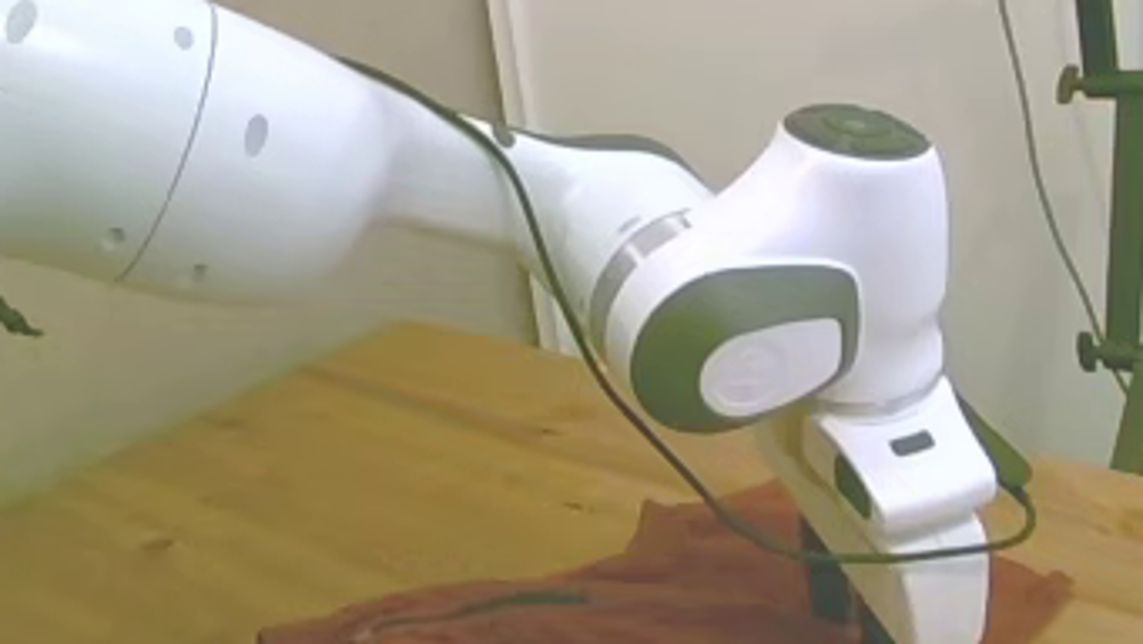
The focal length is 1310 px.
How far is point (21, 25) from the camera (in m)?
0.411
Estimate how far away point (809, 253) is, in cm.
57.6
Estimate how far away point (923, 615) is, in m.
0.611
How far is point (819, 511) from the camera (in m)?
0.711
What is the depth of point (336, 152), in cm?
45.9
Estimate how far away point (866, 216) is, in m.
0.579
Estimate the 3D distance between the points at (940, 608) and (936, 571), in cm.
2.0
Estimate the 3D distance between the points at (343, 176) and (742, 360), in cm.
19.9
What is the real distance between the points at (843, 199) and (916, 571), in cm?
18.0
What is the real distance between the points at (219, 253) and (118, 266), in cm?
3.5
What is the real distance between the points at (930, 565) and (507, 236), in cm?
25.1
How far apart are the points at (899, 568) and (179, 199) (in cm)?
37.3
